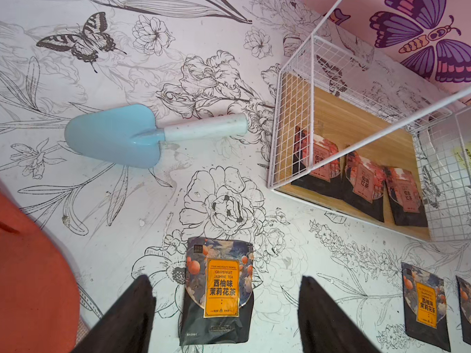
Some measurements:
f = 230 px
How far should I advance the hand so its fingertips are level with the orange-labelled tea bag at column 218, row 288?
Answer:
9.4 centimetres
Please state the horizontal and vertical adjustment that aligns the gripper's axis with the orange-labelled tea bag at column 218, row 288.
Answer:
left 0.9 centimetres; down 13.2 centimetres
